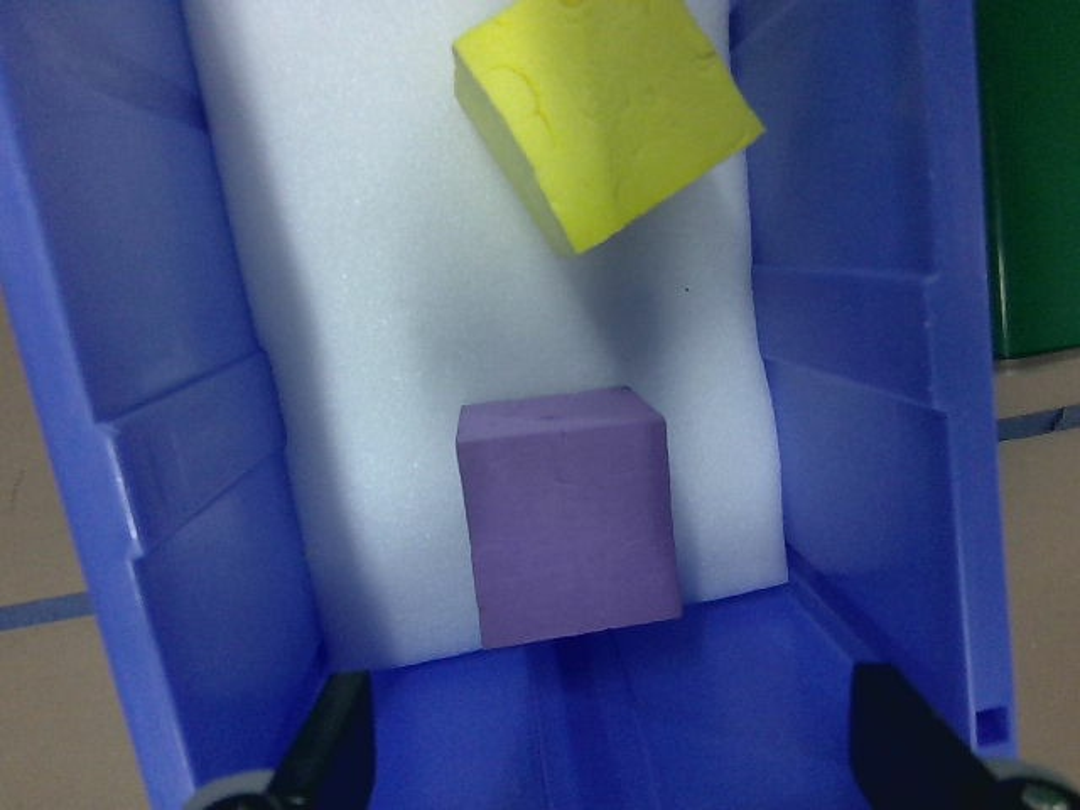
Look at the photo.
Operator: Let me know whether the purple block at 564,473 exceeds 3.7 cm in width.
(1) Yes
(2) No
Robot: 1
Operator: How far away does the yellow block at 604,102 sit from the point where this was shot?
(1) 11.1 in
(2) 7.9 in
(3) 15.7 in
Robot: 2
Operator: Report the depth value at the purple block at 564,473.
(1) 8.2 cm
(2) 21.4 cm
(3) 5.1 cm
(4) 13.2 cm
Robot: 2
